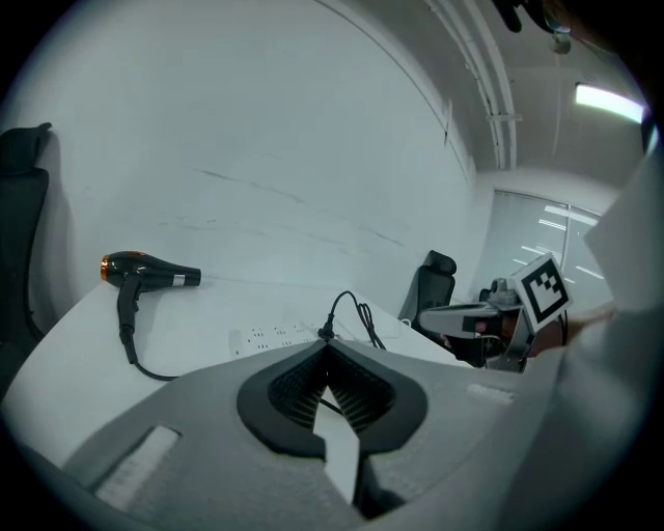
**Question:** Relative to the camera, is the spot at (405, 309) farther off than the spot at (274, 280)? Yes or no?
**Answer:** Yes

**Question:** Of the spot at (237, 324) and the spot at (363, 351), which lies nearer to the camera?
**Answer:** The spot at (363, 351)

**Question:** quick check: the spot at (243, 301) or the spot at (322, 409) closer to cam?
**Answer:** The spot at (322, 409)

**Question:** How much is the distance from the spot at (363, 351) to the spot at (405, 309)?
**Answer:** 1.329m

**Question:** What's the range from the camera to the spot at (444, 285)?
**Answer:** 1.238m

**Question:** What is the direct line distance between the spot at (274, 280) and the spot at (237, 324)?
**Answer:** 0.264m

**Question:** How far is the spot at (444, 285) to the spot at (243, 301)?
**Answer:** 1.529m

